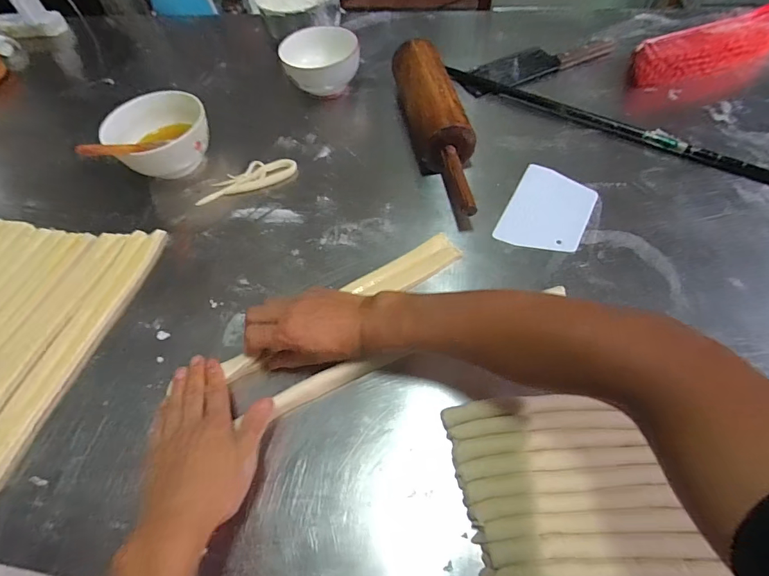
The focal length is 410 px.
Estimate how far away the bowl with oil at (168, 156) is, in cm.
63.7
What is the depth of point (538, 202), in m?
0.55
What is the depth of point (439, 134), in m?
0.57
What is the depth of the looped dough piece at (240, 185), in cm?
63.3
